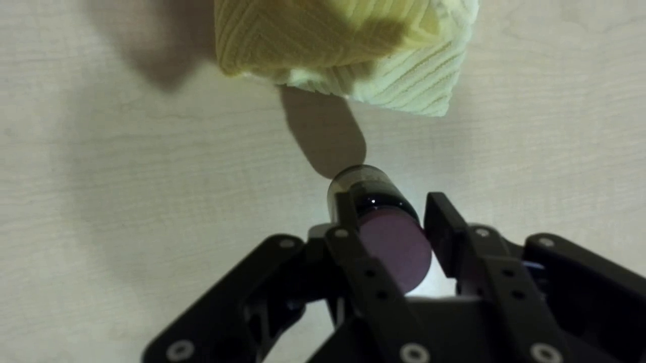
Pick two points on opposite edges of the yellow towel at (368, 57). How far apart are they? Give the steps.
Actual size ~ 17.2 cm
Edges: (217, 57), (463, 57)
Size in the image = 463 - 217 = 246 px
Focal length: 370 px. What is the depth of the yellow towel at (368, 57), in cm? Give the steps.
Depth = focal length * actual size / size in the image = 370 * 17.2 / 246 = 25.9 cm
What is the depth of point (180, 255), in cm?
31.4
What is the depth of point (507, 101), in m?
0.299
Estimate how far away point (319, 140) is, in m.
0.299
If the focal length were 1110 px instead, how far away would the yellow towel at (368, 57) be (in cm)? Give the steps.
Depth = focal length * actual size / size in the image = 1110 * 17.2 / 246 = 77.6 cm
